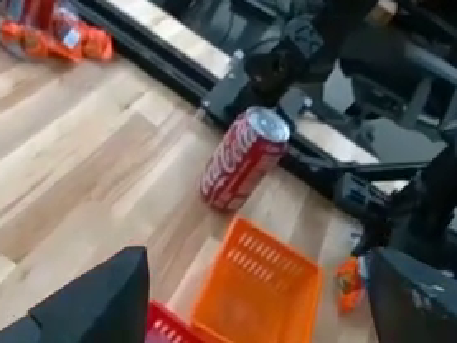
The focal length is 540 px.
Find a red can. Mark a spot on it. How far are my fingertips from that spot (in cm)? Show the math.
Where the fingertips would meet: pixel (265, 276), depth ≈ 11.0 cm
Red can: pixel (251, 150), depth ≈ 58.5 cm
Ahead = object depth - fingertip depth = 58.5 - 11.0 = 47.5 cm
Right of the fingertips ≈ 2.9 cm
Down from the fingertips ≈ -5.4 cm
Distance = √(ahead² + right² + down²) = √(47.5² + 2.9² + (-5.4)²) = 47.9 cm
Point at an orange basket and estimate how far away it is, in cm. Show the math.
Position in the image: (258, 300)
Edges: (206, 280), (312, 326)
Span in pixels = √((312 - 206)² + (326 - 280)²) = 116 px
True span ≈ 12.0 cm
Depth = focal length · true span / span in pixels = 540 · 12.0 / 116 = 55.9 cm
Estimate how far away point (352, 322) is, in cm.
63.2
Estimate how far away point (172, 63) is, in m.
0.804
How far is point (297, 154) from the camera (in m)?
0.778
